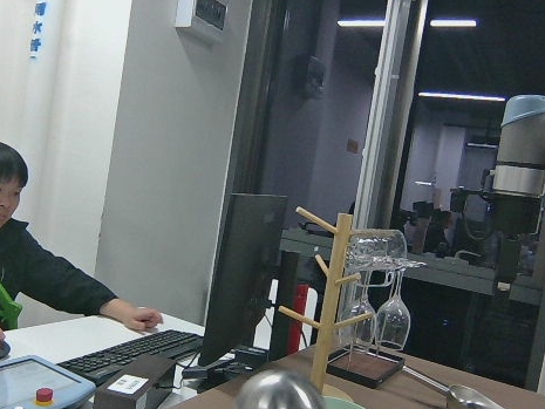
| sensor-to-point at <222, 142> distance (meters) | 3.2 |
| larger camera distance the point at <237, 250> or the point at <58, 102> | point at <58, 102> |
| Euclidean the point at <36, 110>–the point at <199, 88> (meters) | 0.8 |
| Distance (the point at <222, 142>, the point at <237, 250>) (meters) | 2.2 |
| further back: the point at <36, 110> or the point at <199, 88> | point at <199, 88> |
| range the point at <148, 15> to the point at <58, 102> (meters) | 0.6 |
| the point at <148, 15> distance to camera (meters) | 2.4 |
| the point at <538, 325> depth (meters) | 2.4 |
